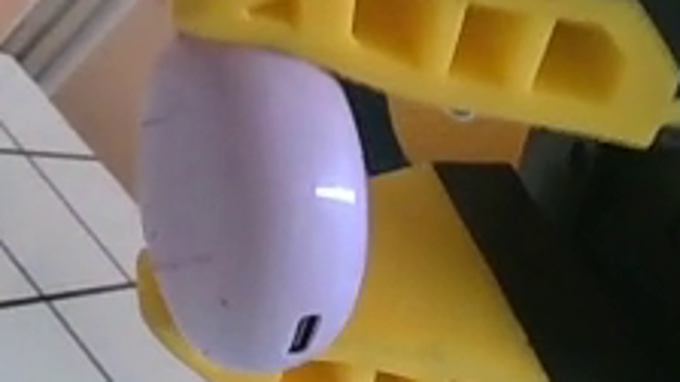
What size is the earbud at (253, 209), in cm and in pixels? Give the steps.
Physical size ≈ 4.2 cm
Edges: (253, 50), (253, 371)
Size in the image = 371 − 50 = 321 px
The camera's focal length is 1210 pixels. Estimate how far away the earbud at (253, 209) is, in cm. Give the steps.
Depth = focal length × physical size / size in the image = 1210 × 4.2 / 321 = 15.8 cm
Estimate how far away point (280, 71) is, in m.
0.154
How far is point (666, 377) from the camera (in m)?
0.182
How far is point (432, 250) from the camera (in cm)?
20.3
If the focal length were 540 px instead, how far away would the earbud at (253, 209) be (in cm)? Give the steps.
Depth = focal length × physical size / size in the image = 540 × 4.2 / 321 = 7.1 cm
